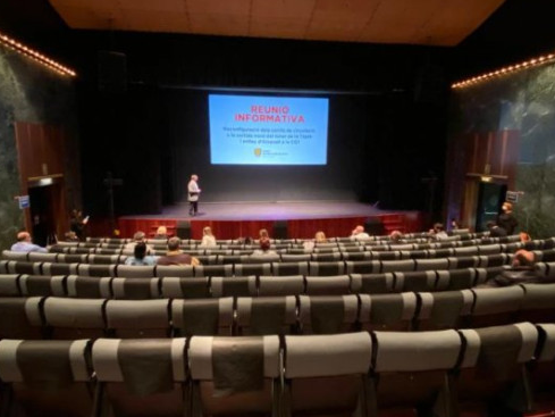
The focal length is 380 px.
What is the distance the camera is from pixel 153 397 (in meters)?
1.97

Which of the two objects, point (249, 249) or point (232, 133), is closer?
point (249, 249)

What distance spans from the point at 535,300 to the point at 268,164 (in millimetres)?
9266

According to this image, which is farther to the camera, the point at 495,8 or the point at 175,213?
the point at 175,213

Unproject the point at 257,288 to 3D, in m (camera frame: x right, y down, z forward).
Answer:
(-0.17, 0.68, 3.23)

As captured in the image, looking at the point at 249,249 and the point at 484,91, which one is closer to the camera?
the point at 249,249

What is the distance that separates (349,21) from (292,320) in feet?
26.8

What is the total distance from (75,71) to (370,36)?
7.40 meters

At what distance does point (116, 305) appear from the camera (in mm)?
2444

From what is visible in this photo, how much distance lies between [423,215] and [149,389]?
36.1ft

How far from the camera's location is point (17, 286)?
10.5 ft

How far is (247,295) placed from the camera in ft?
10.6

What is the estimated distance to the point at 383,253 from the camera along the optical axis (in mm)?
5051

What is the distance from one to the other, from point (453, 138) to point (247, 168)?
6283 millimetres

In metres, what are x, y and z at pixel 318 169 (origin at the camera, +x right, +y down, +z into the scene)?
(1.38, -1.30, 12.85)

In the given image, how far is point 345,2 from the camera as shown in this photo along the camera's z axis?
26.5 feet

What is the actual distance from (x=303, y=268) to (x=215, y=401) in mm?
2163

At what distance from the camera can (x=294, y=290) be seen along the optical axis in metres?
3.22

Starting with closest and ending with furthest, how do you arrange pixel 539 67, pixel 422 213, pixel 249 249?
1. pixel 249 249
2. pixel 539 67
3. pixel 422 213

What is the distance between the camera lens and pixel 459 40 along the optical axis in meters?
10.0

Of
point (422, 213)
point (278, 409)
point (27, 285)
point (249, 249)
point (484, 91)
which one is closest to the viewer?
point (278, 409)

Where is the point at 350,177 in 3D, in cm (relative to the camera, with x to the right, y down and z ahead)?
(249, -105, 1307)

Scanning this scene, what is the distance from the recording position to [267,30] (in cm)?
916
